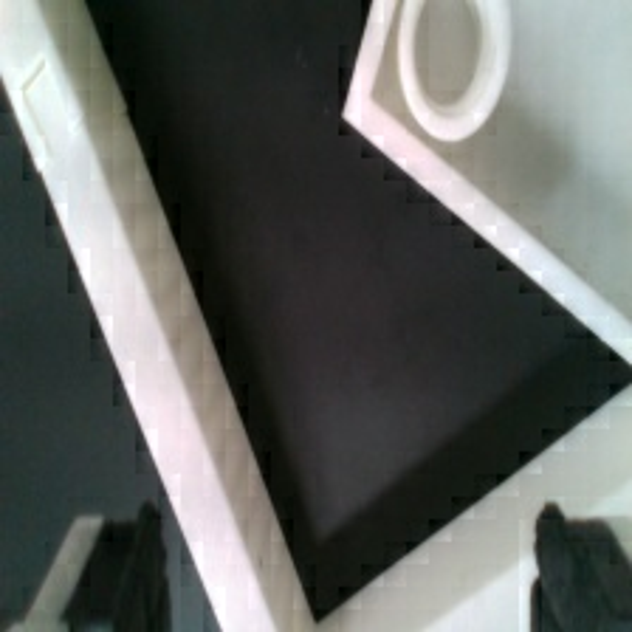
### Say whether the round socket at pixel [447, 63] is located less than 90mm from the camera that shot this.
No

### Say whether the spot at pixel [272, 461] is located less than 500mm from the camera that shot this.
Yes

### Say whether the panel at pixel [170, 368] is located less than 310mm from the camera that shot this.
Yes

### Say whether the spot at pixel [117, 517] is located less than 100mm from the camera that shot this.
No

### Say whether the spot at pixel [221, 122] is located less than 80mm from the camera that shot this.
No

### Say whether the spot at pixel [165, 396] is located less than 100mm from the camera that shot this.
No

